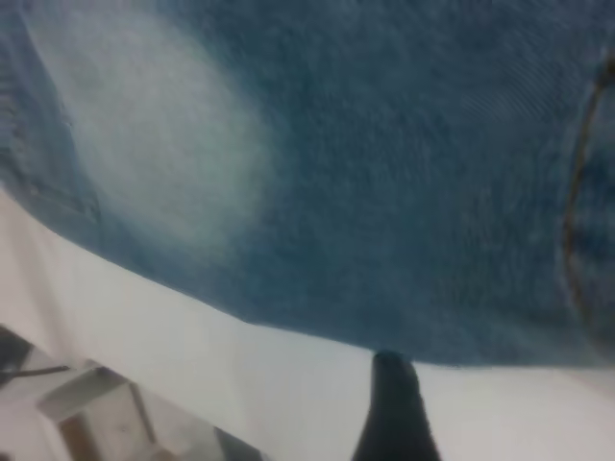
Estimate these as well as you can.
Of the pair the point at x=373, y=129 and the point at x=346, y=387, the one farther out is the point at x=346, y=387.
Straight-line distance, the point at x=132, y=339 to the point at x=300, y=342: 17 centimeters.
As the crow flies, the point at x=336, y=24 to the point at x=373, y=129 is 3 centimeters.
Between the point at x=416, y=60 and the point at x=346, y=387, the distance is 13 centimeters.
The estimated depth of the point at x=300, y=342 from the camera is 23 centimeters.
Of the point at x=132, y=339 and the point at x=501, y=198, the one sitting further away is the point at x=132, y=339.
